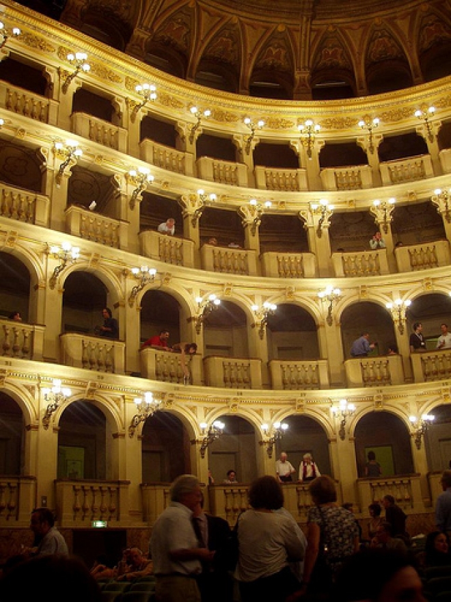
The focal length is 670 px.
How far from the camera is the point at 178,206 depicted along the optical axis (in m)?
24.7

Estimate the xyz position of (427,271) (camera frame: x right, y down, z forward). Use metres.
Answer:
(6.74, -0.99, 22.44)

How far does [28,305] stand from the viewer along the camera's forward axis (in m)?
21.0

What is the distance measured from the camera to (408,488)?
789 inches

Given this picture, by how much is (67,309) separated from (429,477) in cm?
1253

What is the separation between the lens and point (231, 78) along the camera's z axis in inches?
1052

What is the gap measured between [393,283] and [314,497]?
17535 mm

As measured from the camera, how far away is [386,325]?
25.0 meters

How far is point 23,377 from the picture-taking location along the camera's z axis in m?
17.0

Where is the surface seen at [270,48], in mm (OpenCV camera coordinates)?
(1791, -9949, 26484)

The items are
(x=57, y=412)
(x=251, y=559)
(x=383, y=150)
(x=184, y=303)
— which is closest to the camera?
(x=251, y=559)

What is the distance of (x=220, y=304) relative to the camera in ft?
75.8

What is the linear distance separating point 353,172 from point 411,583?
23.7 metres

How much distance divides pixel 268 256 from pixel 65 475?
9.65m

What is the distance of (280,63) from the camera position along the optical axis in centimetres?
2683

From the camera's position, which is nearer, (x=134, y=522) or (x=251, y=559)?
(x=251, y=559)

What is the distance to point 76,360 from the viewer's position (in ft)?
59.2

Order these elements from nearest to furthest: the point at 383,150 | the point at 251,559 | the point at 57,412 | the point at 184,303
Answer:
1. the point at 251,559
2. the point at 57,412
3. the point at 184,303
4. the point at 383,150

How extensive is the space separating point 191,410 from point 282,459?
3.12 m

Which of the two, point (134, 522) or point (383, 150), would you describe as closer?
point (134, 522)

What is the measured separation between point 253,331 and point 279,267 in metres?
2.46

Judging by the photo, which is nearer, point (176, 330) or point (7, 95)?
point (7, 95)

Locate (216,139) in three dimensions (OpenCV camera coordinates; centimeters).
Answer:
(-34, -638, 2666)
